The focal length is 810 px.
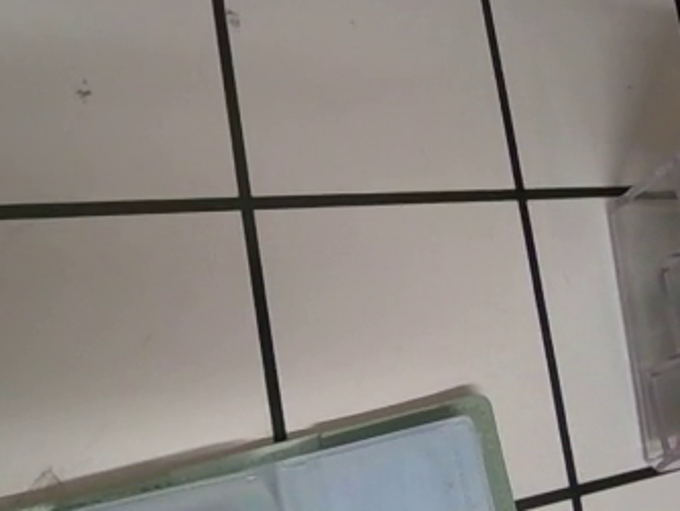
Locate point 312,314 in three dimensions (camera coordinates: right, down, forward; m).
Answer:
(-0.008, 0.017, 0.230)

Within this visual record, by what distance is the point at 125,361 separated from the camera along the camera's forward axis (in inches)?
8.01

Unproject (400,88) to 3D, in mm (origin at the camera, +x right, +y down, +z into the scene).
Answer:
(19, -53, 262)

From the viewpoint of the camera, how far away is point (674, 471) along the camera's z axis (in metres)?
0.281

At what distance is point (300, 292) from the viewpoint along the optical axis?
23.0cm

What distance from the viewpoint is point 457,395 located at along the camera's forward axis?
24.6 cm

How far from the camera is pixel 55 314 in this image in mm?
199

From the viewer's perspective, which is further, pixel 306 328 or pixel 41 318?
pixel 306 328

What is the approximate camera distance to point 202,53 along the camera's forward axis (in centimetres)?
23.3

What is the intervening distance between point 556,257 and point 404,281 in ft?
0.205

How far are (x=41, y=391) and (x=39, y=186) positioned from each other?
0.052 metres

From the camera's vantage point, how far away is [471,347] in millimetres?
253

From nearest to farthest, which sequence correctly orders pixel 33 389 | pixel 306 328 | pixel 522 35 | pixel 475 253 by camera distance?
pixel 33 389 < pixel 306 328 < pixel 475 253 < pixel 522 35

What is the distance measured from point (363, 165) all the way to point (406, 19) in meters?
0.055

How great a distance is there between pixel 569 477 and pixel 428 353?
0.065m

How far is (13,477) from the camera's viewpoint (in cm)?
18.5

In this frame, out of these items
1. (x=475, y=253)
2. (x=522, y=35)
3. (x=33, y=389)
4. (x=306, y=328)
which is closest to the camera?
(x=33, y=389)

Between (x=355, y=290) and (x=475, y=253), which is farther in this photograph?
(x=475, y=253)

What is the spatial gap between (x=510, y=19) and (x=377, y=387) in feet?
0.466

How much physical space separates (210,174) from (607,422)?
15.6cm

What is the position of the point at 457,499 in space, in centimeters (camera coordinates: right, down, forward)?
(3.4, 7.1, 23.0)

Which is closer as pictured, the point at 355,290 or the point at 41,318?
the point at 41,318

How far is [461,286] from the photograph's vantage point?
0.256 meters
